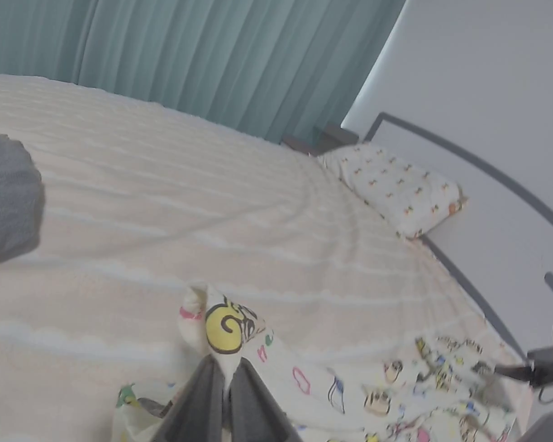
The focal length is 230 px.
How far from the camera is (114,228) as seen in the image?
217mm

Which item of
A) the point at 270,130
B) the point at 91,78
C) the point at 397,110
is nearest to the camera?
the point at 91,78

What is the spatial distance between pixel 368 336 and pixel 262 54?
142.6 centimetres

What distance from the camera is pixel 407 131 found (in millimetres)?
1226

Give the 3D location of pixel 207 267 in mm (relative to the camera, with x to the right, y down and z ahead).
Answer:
(-74, 51, 245)

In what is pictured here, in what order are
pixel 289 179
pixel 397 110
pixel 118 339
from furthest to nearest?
pixel 397 110
pixel 289 179
pixel 118 339

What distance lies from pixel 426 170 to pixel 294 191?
788 millimetres

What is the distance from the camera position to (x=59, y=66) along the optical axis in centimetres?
73.8

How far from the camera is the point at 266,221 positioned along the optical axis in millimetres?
397

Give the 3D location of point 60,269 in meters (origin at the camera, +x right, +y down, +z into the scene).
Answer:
(-0.182, 0.040, 0.143)

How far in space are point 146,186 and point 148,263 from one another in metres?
0.165

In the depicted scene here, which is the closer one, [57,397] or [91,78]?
[57,397]

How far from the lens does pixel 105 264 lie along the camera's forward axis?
17.5 cm

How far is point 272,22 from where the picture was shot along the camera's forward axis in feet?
3.622

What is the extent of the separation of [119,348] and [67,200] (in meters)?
0.199

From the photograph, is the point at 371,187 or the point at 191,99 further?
the point at 191,99

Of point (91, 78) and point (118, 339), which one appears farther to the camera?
point (91, 78)

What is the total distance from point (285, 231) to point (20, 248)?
364mm

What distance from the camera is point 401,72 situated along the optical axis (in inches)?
50.69

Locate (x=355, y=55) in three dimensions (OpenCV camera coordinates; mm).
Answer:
(586, -1122, 1434)

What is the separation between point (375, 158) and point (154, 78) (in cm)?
122.4

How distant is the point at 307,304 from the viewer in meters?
0.275

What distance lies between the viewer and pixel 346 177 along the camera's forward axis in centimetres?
111.3
